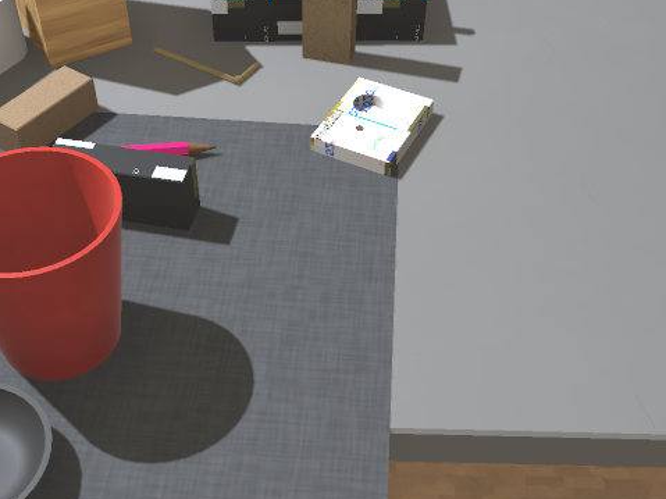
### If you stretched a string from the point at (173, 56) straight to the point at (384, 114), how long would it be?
Approx. 171 millimeters.

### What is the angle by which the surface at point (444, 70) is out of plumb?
Approx. 90°.

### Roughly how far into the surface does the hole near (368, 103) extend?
Approx. 9 millimeters.

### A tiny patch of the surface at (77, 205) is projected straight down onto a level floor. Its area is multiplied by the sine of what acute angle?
Approx. 9°.

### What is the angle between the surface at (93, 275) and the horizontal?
Approx. 82°.

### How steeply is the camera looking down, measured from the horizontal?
Approx. 46°.

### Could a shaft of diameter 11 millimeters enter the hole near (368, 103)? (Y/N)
Y.

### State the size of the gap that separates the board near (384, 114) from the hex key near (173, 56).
Approx. 76 millimeters.

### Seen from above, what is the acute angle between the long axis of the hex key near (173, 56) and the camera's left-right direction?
Approx. 31°.

